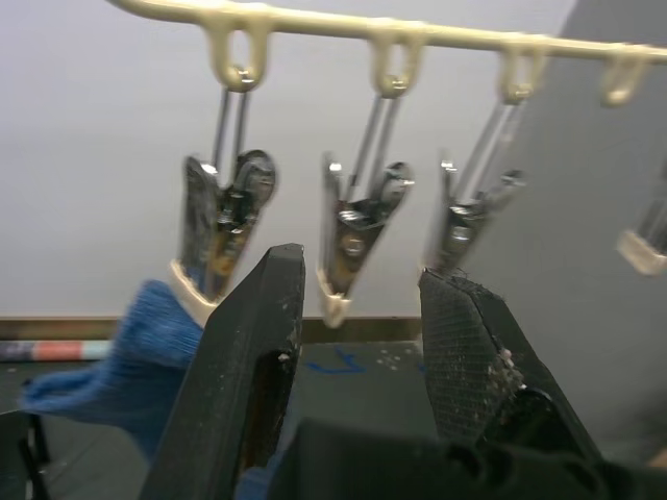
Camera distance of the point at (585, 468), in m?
0.051 meters

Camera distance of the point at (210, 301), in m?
0.155 meters

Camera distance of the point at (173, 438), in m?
0.054 meters

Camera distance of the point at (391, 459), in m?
0.046 meters

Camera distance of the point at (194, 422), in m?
0.055 meters

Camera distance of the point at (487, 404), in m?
0.067 meters

